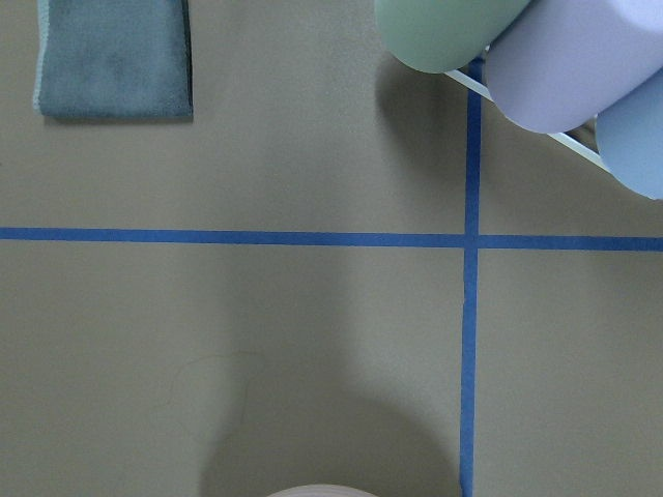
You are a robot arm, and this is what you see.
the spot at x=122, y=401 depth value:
383 millimetres
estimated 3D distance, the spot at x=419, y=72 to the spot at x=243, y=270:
201 millimetres
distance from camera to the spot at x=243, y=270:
373 millimetres
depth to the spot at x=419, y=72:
359 millimetres
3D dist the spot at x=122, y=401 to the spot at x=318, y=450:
161 millimetres
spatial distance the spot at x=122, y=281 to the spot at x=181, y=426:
124 millimetres
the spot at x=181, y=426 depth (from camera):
378 millimetres
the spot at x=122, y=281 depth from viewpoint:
382 millimetres
